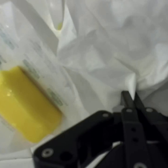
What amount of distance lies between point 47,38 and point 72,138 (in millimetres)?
110

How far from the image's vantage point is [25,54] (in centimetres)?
16.8

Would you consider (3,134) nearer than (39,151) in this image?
No

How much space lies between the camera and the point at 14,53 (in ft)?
0.580

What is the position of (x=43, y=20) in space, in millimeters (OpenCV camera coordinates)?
(-38, -60, 167)

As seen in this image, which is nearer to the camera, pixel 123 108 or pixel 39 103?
pixel 123 108

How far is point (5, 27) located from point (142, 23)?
0.122 m

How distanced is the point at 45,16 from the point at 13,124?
0.350ft

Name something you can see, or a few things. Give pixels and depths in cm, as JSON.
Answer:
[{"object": "napkin", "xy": [133, 44], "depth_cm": 14.8}]

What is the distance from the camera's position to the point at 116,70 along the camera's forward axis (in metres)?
0.155

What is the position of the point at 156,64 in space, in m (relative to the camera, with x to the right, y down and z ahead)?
(0.065, -0.017, 0.149)

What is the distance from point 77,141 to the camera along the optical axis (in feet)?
0.310

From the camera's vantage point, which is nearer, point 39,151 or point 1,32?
point 39,151

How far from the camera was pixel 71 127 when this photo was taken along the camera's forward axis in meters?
0.107

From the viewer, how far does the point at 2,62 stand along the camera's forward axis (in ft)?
0.618

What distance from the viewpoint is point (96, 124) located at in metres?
0.108

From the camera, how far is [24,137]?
0.571 ft

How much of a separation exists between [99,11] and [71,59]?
4.8cm
